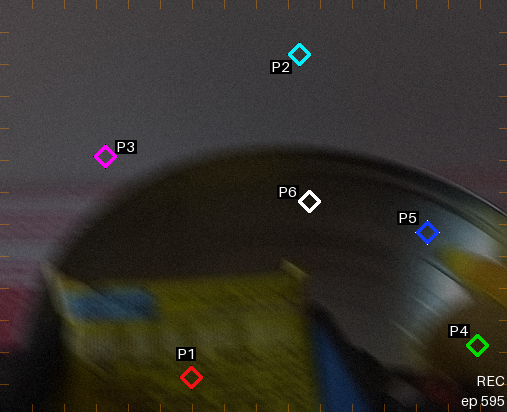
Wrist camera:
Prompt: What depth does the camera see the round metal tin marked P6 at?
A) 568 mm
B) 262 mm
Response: B)

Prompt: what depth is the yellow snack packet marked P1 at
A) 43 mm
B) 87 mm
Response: B)

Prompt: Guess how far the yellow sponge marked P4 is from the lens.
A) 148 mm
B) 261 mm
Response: A)

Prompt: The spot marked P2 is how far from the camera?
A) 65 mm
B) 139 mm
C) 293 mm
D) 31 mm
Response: C)

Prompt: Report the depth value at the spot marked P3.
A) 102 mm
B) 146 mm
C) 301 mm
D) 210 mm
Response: C)

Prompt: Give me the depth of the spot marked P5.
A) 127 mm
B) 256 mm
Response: B)

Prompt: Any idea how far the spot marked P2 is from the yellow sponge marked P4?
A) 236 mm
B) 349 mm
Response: A)

